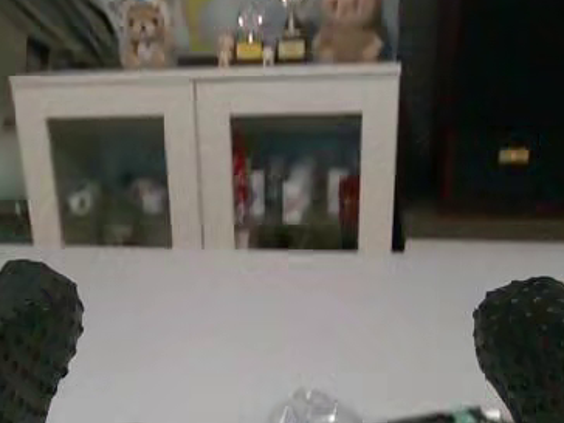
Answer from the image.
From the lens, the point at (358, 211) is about 1110 mm away.
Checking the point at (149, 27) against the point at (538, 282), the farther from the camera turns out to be the point at (149, 27).
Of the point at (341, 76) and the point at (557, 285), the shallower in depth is the point at (557, 285).
